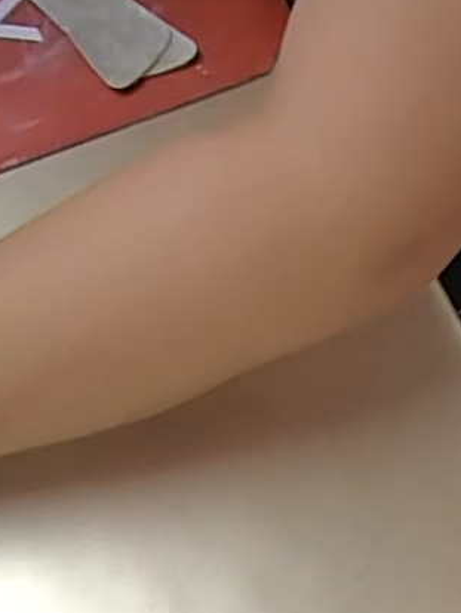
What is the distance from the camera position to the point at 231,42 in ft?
1.366

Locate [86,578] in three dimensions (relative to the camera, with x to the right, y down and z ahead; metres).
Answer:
(-0.046, 0.087, 0.277)

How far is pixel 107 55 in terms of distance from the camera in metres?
0.421

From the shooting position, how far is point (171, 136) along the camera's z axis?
1.303 ft

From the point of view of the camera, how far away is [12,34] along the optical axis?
0.444 metres

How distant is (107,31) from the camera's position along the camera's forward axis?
42.7 centimetres

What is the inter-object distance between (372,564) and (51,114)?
24.9cm

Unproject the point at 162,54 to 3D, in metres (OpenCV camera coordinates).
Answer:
(-0.032, -0.119, 0.417)

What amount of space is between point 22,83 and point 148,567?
25.0 cm

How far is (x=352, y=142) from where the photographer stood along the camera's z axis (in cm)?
23.7

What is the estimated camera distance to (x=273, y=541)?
0.926ft

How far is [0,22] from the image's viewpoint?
448 mm

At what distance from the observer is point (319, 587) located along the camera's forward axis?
274 millimetres

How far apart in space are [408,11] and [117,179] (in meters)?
0.088

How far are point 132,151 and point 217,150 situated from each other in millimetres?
161

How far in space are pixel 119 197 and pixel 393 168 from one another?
75 mm

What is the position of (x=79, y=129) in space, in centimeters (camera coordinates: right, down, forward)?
(-6.9, -8.0, 40.0)
